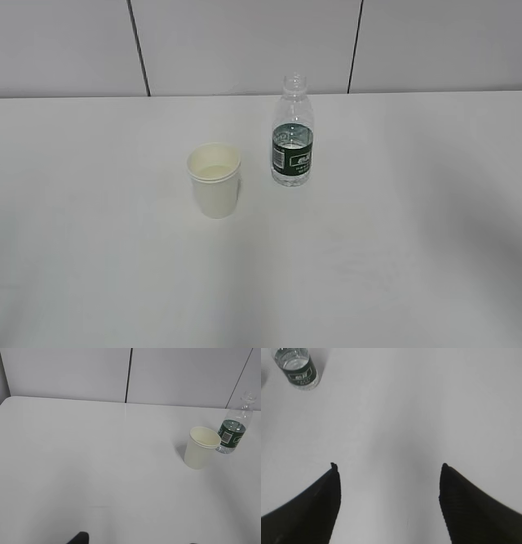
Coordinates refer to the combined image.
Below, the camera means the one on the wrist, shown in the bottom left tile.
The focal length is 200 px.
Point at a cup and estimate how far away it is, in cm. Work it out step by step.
Position in the image: (200, 448)
Endpoints: (197, 469), (207, 427)
Size in the image = √((207 - 197)² + (469 - 427)²) = 43 px
True size ≈ 10.6 cm
Depth = focal length · true size / size in the image = 200 · 10.6 / 43 = 49.3 cm
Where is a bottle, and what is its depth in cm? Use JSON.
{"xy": [233, 428], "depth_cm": 50.6}
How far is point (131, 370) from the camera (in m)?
0.661
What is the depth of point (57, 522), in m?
0.351
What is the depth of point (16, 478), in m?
0.414
